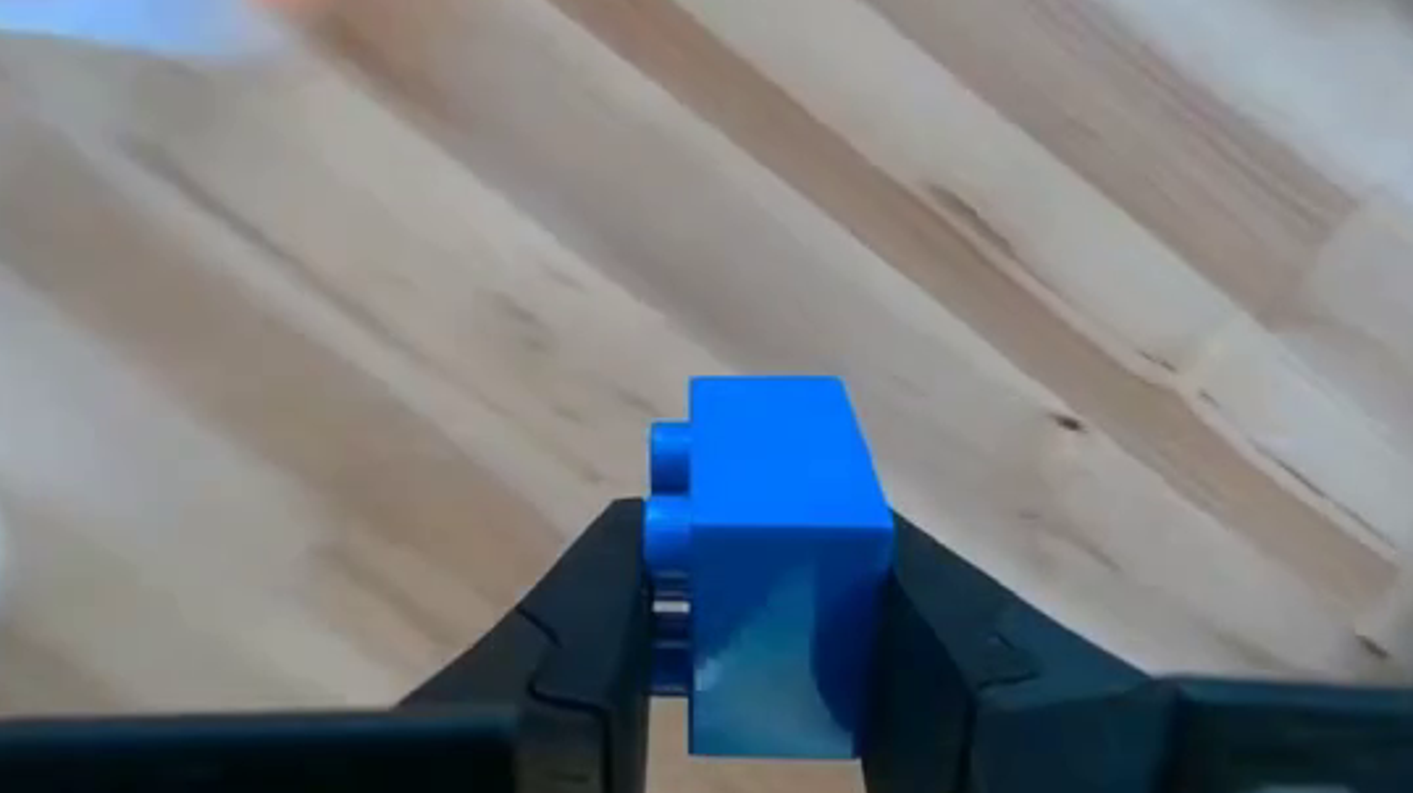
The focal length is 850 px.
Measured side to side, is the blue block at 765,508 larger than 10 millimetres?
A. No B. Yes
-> B
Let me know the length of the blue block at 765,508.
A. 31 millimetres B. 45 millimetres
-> B
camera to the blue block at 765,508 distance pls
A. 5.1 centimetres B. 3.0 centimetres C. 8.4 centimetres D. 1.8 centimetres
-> C
